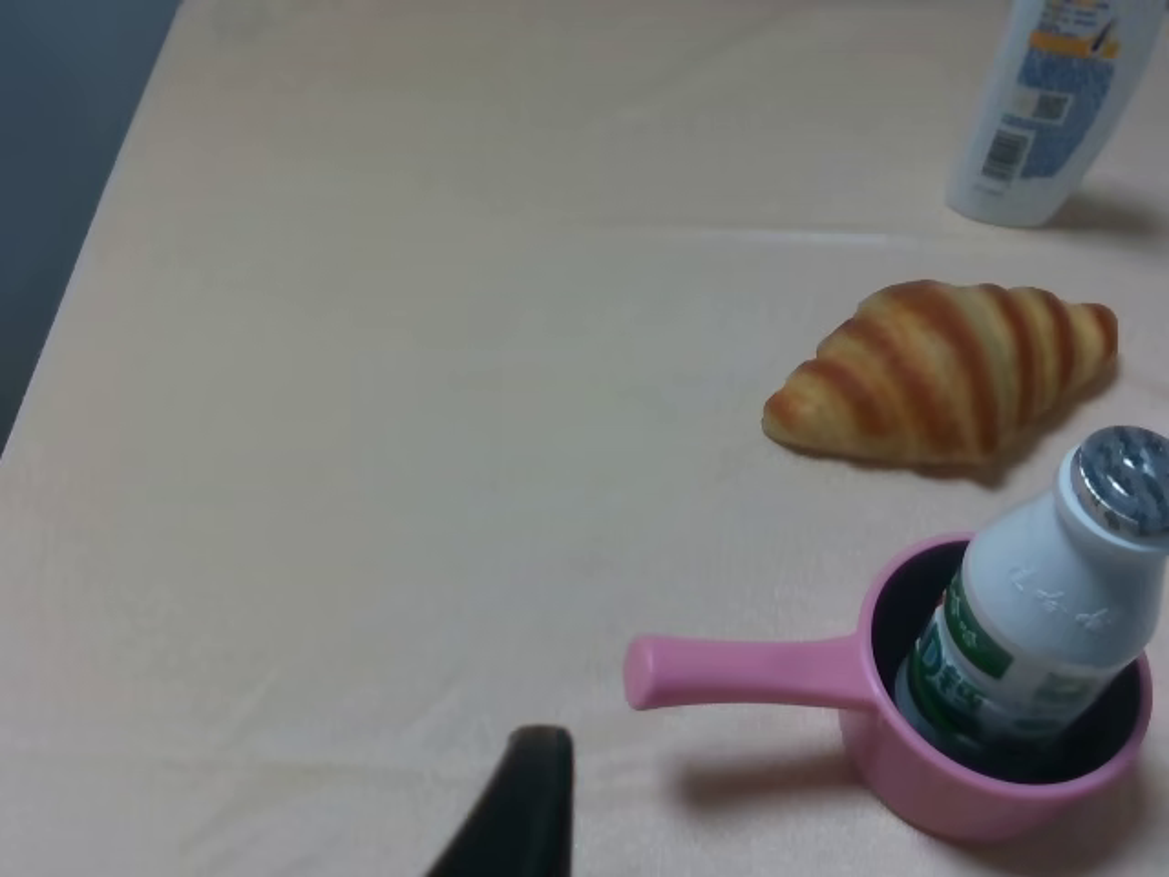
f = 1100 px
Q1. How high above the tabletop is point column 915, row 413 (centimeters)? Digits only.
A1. 3.1

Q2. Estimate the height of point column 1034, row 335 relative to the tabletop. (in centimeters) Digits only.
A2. 3.9

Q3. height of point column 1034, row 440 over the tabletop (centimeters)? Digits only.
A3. 0.0

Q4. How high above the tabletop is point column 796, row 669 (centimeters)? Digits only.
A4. 5.5

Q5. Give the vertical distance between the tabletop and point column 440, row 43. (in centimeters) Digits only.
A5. 0.0

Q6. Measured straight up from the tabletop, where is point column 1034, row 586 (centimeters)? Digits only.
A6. 10.2

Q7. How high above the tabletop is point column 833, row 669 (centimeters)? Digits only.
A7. 5.2

